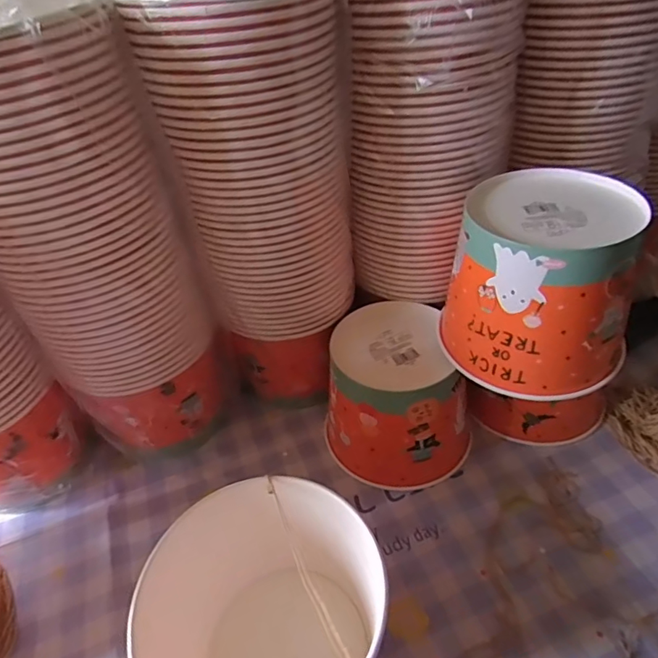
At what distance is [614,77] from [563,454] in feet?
1.207

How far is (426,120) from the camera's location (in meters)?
0.397

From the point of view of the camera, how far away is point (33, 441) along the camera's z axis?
482mm

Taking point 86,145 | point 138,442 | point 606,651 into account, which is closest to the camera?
point 86,145

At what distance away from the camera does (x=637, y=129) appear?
0.462 meters

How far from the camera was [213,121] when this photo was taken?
0.354 metres

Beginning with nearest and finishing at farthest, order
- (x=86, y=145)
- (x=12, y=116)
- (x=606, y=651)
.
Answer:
(x=12, y=116) < (x=86, y=145) < (x=606, y=651)

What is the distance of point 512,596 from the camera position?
0.425 m

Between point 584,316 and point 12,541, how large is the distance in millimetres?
591

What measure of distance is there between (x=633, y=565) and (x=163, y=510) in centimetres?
45.4

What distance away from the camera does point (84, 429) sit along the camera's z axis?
543 mm

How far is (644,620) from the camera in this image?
402 mm

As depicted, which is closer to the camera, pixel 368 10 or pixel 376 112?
pixel 368 10

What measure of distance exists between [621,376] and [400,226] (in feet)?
1.224

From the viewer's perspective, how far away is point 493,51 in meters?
0.370

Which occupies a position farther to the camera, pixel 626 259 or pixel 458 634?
pixel 458 634

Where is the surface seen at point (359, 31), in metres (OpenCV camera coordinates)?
(0.023, -0.226, 0.367)

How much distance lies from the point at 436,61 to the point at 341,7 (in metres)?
0.080

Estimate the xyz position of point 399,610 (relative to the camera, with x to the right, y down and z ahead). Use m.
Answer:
(0.062, 0.247, 0.427)

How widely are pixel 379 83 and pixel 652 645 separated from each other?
0.496 metres

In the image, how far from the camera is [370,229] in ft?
1.594

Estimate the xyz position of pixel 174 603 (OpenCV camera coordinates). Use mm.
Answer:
(-115, 204, 359)

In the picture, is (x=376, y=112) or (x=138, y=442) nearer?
(x=376, y=112)
